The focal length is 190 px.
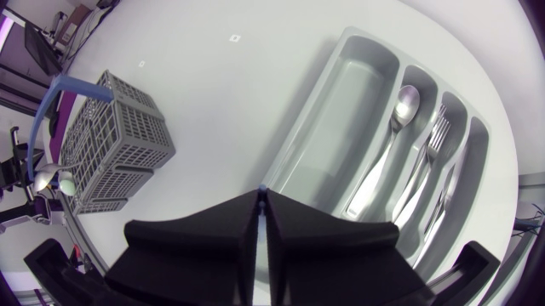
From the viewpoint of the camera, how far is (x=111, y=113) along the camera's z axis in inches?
7.31

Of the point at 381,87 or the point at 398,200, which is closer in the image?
the point at 398,200

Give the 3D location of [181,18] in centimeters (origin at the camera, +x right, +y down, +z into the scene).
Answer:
(-19.3, -29.3, 35.3)

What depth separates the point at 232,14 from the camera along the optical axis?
1.048 feet

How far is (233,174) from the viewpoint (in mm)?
265

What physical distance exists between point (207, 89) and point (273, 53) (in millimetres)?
122

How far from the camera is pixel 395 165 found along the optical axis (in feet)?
0.703

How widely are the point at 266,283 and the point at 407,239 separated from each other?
0.192 meters

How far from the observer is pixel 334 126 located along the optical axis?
24.6 centimetres

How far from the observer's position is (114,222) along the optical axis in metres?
0.305

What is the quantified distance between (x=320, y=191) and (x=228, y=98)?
7.43 inches

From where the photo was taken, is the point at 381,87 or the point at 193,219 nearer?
the point at 193,219

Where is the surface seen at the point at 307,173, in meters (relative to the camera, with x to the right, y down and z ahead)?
(0.055, 0.039, 0.243)

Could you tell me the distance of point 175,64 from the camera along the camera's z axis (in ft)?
1.068

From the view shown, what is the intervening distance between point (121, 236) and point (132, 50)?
1.496 ft

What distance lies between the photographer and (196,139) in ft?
0.940

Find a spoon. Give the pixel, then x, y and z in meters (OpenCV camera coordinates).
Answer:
(400, 102), at (0.180, -0.054, 0.207)

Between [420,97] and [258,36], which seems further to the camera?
[258,36]
